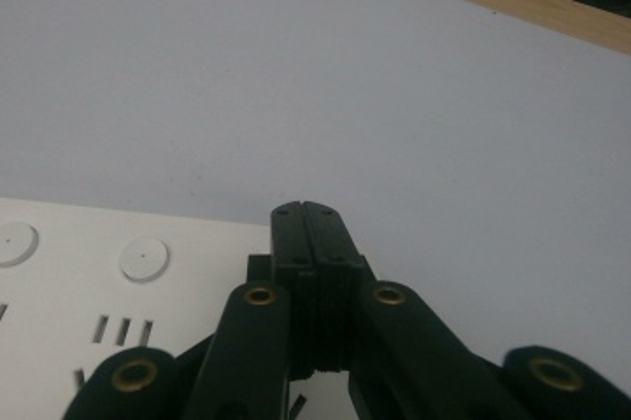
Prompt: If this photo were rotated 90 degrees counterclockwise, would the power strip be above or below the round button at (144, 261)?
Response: below

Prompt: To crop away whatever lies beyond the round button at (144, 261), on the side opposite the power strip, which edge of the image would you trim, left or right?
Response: right

